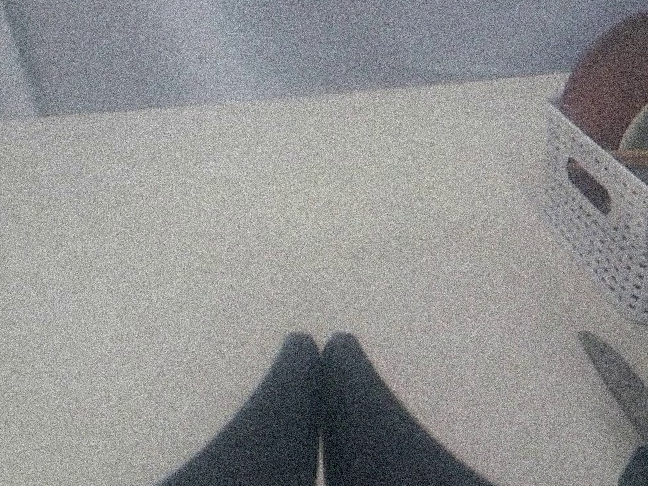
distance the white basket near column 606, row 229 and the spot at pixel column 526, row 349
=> 8.7 cm.
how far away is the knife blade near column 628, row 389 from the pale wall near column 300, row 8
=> 49.1 cm.
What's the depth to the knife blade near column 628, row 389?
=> 34.6 cm.
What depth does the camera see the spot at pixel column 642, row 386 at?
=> 34.8 cm.
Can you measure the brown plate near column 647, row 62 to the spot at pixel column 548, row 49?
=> 28.1 cm.
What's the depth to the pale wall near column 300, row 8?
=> 67.1 cm.
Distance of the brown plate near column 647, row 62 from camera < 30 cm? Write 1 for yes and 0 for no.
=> 0
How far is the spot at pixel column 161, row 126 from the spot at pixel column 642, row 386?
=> 47.3 cm.
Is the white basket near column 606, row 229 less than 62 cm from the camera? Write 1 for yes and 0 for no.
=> 1
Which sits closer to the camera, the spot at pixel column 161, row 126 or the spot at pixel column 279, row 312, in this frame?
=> The spot at pixel column 279, row 312.
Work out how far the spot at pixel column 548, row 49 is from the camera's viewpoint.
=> 71.0 cm.
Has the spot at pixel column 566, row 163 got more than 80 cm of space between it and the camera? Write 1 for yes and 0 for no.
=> 0
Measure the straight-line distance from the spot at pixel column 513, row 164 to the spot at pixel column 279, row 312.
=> 25.5 cm.
